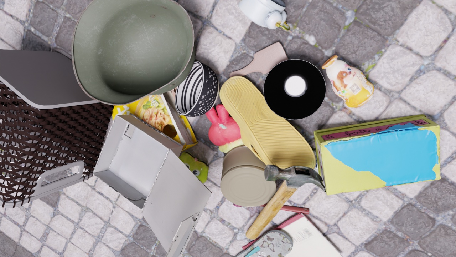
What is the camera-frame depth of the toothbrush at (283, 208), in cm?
81.3
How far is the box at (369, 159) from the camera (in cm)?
65.5
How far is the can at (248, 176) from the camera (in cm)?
74.6
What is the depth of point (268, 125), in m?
0.67
